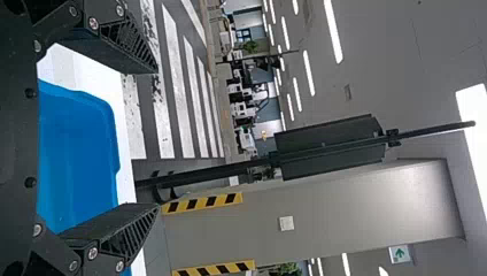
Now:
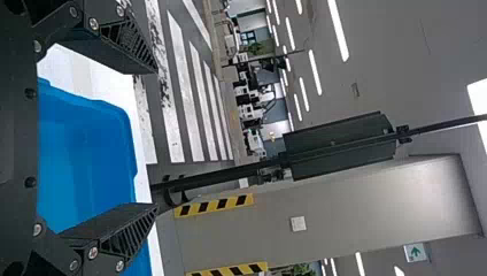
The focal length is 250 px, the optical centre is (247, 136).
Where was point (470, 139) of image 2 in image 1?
[456, 145]
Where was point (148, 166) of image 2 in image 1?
[135, 161]
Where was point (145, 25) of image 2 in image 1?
[139, 19]
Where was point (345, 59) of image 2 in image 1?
[338, 61]
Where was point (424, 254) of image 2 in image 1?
[408, 256]
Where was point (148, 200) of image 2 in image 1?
[134, 197]
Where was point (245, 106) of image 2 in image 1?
[238, 104]
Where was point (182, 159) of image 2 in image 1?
[171, 155]
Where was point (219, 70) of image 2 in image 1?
[213, 67]
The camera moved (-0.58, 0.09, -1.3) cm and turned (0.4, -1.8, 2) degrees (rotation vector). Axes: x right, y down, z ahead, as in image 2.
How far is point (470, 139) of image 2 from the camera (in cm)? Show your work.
Match in image 1: (456, 145)
Lens distortion: small
Without the rotation = (456, 145) rotated by (-0.4, 1.8, -2) degrees = (470, 139)
Shift in x = 470 - 470 = 0 px, too small to triangulate
Depth by eye ≈ 205.7 cm
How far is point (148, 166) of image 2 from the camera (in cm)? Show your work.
Match in image 1: (135, 161)
Lens distortion: small
Without the rotation = (135, 161) rotated by (-0.4, 1.8, -2) degrees = (145, 166)
Shift in x = 145 - 148 = -3 px, too small to triangulate
Depth by eye ≈ 217.7 cm
